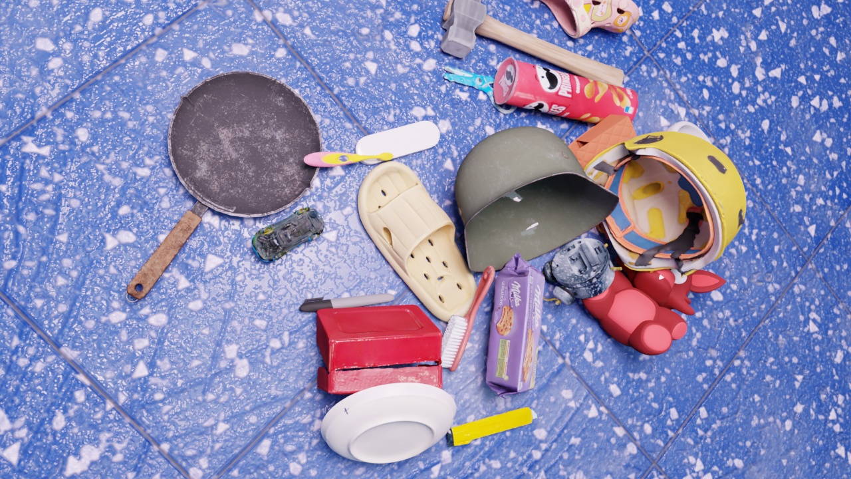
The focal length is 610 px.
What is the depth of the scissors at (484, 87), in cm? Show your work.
Edge pixels: (445, 66), (515, 108)
Real size across the view ≈ 13.2 cm
Size in the image = √((515 - 445)² + (108 - 66)²) = 82 px
Depth = focal length × real size / size in the image = 610 × 13.2 / 82 = 98.2 cm
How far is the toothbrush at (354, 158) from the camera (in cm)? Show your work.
Edge pixels: (303, 159), (391, 159)
Real size across the view ≈ 12.5 cm
Size in the image = 391 - 303 = 88 px
Depth = focal length × real size / size in the image = 610 × 12.5 / 88 = 86.6 cm
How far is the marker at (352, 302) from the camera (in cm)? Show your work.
Edge pixels: (300, 306), (393, 295)
Real size across the view ≈ 13.5 cm
Size in the image = √((393 - 300)² + (306 - 295)²) = 94 px
Depth = focal length × real size / size in the image = 610 × 13.5 / 94 = 87.6 cm
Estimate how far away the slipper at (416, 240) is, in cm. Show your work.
Edge pixels: (367, 174), (470, 306)
Real size across the view ≈ 24.3 cm
Size in the image = √((470 - 367)² + (306 - 174)²) = 167 px
Depth = focal length × real size / size in the image = 610 × 24.3 / 167 = 88.8 cm
